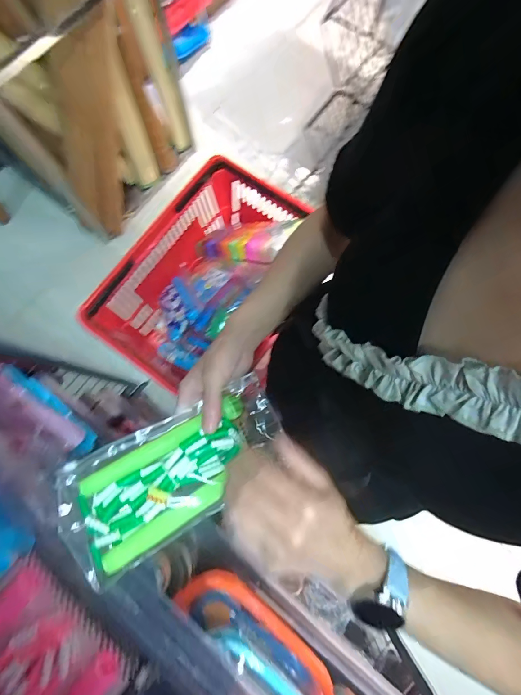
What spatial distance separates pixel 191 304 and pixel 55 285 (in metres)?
1.110

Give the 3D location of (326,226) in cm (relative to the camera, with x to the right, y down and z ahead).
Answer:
(7.7, -14.1, 40.9)

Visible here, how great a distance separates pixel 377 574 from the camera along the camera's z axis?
28.6cm

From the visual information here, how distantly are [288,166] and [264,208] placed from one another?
818mm

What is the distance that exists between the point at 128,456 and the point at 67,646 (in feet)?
0.539

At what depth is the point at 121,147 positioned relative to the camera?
130.0cm

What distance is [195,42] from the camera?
164.9 centimetres

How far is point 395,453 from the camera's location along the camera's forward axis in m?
0.338

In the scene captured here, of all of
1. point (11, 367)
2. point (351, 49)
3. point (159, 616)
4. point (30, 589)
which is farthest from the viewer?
point (351, 49)

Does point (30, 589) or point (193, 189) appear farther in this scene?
point (193, 189)

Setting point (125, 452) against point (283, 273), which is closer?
point (125, 452)

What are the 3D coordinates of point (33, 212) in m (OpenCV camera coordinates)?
(-0.920, -0.548, 1.423)

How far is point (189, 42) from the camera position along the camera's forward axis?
160.8 cm

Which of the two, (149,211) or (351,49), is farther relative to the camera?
(149,211)

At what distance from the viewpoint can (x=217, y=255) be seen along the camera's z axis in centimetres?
82.7

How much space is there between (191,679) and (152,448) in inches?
8.31

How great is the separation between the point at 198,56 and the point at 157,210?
80.5 cm

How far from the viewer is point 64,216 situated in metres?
1.398

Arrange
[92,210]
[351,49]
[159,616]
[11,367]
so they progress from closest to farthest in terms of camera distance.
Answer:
[159,616], [11,367], [351,49], [92,210]

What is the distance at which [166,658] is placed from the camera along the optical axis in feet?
1.075

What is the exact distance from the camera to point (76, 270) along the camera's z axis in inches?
59.60

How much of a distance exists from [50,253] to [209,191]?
954mm

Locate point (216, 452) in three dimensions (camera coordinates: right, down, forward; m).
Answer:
(-0.047, 0.113, 0.379)
